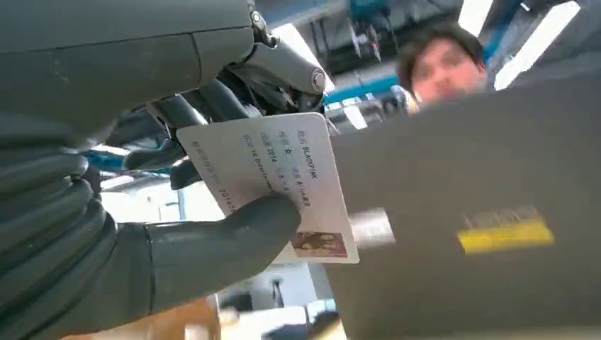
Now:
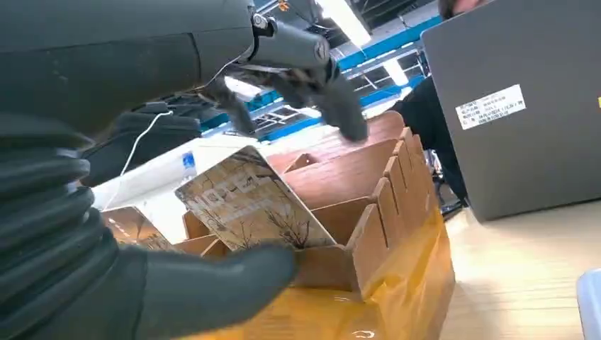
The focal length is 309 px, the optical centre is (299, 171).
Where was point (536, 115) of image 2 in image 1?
[404, 249]
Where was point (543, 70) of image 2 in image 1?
[408, 203]
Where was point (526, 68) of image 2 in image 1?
[392, 198]
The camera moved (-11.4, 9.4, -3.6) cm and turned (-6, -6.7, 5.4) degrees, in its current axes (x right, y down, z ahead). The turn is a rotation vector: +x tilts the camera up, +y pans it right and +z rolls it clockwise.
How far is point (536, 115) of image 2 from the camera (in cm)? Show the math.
In image 1: (404, 249)
Lens distortion: small
Without the rotation = (404, 249) rotated by (6, 6.7, -5.4) degrees = (449, 206)
Parallax in y = 206 - 115 = 91 px
Pixels from centre = 206 - 171 = 35 px
Depth = (focal length * move down - pixels from centre * move ahead) / parallax = (309 * 9.4 - 35 * (-3.6)) / 91 = (2904.6 - (-126)) / 91 = 3030.6 / 91 = 33.3 cm
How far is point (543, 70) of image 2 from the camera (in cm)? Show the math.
In image 1: (408, 203)
Lens distortion: small
Without the rotation = (408, 203) rotated by (6, 6.7, -5.4) degrees = (451, 159)
Parallax in x = 451 - 543 = -92 px
Pixels from centre = 451 - 299 = 152 px
Depth = (focal length * move right - pixels from centre * move ahead) / parallax = (309 * (-11.4) - 152 * (-3.6)) / (-92) = (-3522.6 - (-547.2)) / (-92) = -2975.4 / (-92) = 32.3 cm
